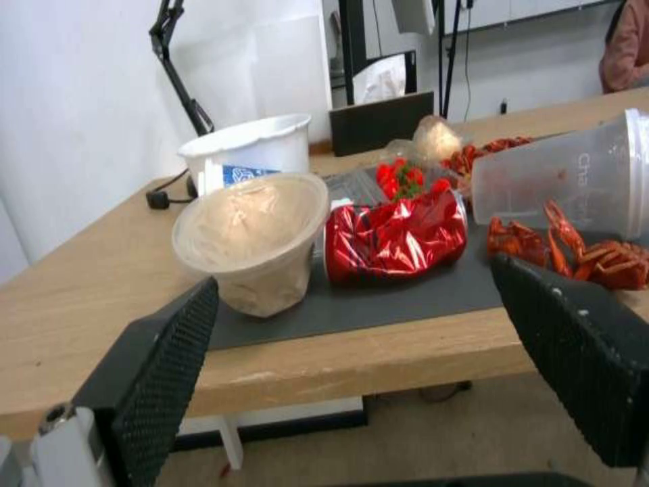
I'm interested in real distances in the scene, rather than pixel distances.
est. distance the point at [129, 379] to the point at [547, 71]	3.426 m
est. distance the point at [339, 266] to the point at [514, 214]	0.181 m
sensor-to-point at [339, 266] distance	0.292 m
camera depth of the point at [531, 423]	1.027 m
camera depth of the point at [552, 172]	0.297 m
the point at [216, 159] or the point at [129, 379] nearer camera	the point at [129, 379]
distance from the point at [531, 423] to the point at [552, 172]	0.968 m
